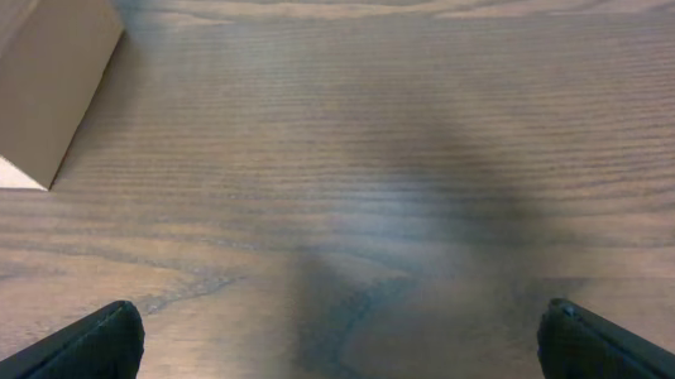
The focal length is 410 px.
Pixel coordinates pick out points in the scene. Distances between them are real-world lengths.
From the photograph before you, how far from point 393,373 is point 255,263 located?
8.0 centimetres

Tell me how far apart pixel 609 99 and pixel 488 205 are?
106 millimetres

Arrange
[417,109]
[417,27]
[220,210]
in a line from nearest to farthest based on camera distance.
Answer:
[220,210] < [417,109] < [417,27]

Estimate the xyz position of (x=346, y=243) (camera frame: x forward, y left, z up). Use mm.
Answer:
(201, -5, -26)

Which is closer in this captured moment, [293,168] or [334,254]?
[334,254]

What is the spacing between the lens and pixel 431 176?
21.7 cm

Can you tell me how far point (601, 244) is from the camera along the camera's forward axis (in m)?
0.20

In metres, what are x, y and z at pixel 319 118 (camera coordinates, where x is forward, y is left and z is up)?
(0.239, 0.011, 0.042)

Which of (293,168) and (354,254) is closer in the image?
(354,254)

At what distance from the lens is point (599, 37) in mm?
261

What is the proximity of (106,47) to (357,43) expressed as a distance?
164mm

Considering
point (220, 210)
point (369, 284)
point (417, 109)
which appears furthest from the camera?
point (417, 109)

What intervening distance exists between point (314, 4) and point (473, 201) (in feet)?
0.59

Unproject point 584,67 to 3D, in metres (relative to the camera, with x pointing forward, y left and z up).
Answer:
(0.249, -0.152, 0.075)

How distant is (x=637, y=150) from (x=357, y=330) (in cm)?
17.7

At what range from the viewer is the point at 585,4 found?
0.905ft

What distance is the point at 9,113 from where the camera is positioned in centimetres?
19.4

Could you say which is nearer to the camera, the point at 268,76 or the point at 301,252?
the point at 301,252

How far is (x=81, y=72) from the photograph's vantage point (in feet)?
0.79

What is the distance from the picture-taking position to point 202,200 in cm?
21.7

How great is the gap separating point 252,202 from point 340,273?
2.36 inches

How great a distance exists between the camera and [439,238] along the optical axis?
0.658 ft

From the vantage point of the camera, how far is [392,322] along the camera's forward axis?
183 millimetres
